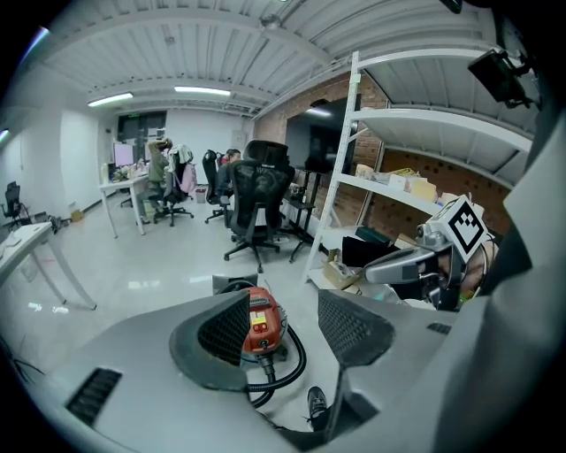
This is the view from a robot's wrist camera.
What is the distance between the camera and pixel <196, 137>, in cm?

approximately 340.0 cm

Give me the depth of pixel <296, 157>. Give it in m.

approximately 1.573 m

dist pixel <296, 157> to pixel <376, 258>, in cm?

approximately 143.7 cm

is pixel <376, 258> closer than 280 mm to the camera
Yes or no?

no

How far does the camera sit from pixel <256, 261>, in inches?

approximately 52.4 in

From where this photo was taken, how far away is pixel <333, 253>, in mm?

approximately 1096 mm

